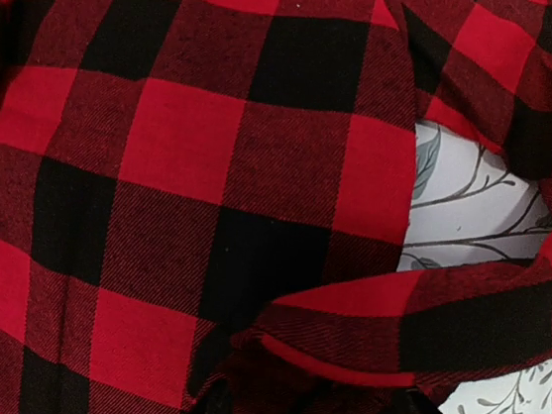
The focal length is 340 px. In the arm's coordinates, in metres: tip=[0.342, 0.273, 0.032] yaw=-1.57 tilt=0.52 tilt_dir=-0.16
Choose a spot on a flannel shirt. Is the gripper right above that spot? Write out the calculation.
Flannel shirt: at (200, 177)
Spot straight below the gripper: (309, 383)
Error right in the picture ~ -0.035 m
Error up in the picture ~ 0.069 m
Picture right, in the arm's axes = (cos(yaw), sin(yaw)) = (cos(-1.57), sin(-1.57)) = (0.001, -1.000)
Picture up, in the arm's axes = (-sin(yaw), cos(yaw)) = (1.000, 0.001)
Move = error right * picture right + error up * picture up = -0.035 * (0.001, -1.000) + 0.069 * (1.000, 0.001) = (0.069, 0.035) m
Target = tip + move = (0.342, 0.273) + (0.069, 0.035) = (0.411, 0.308) m
Length of the move = sqrt(0.069**2 + 0.035**2) = 0.077 m
Lined up (within 0.02 m)? 0.077 >= 0.02, so no
